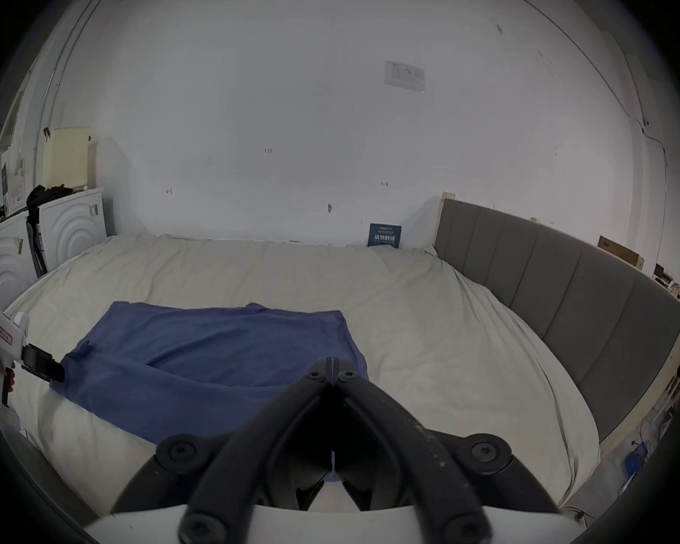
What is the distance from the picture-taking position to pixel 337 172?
3.377ft

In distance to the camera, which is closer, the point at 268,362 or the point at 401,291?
the point at 268,362

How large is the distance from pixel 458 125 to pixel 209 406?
1500 mm

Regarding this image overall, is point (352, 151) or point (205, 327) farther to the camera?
point (352, 151)

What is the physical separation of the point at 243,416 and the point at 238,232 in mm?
1048

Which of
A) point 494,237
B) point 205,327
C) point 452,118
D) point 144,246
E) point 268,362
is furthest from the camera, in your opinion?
point 452,118

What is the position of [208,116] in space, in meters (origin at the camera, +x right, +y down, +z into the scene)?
(-0.715, -0.838, 0.845)

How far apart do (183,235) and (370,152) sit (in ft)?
3.856

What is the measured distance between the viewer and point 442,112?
0.900 metres

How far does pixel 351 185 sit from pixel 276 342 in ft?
2.909

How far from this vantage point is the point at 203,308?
47.4cm

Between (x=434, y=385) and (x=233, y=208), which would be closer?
(x=434, y=385)

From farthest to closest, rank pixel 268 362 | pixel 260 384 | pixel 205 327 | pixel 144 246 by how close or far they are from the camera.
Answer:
1. pixel 144 246
2. pixel 205 327
3. pixel 268 362
4. pixel 260 384

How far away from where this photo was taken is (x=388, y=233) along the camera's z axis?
1.167 metres

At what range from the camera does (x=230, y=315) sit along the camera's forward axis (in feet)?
1.518

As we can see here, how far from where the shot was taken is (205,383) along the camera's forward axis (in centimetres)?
29.8

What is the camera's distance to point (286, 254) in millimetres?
901

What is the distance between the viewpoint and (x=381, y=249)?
3.581ft

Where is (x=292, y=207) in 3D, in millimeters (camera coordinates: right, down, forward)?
(-245, -334, 1087)

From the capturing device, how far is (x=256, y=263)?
0.777m

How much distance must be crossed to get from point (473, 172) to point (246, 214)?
1.313m

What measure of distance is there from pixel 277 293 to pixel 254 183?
0.726 metres

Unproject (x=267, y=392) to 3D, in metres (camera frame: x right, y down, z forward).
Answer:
(-0.118, 0.199, 0.312)
